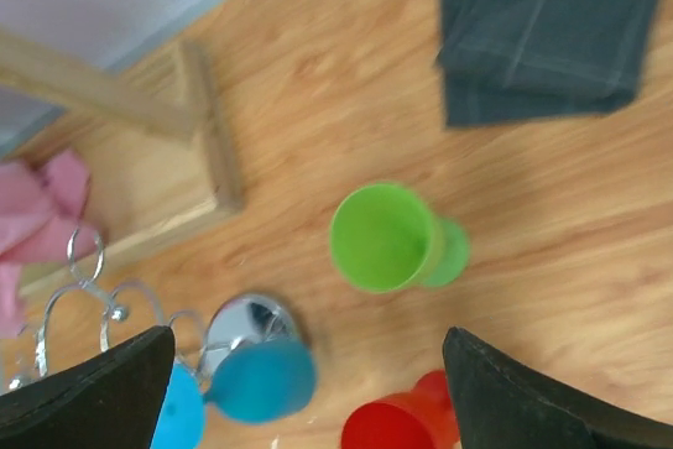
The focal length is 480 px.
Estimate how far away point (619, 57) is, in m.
0.41
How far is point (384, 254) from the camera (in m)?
0.44
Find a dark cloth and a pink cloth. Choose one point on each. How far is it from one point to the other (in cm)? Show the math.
Dark cloth: pixel (531, 50), depth ≈ 43.3 cm
Pink cloth: pixel (5, 217), depth ≈ 60.7 cm
Difference in the image plane ≈ 61.0 cm
Depth difference = 60.7 - 43.3 = 17.4 cm
Distance = sqrt(difference in the image plane^2 + depth difference^2) = sqrt(61.0^2 + 17.4^2) = 63.4 cm
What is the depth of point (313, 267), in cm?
58.1
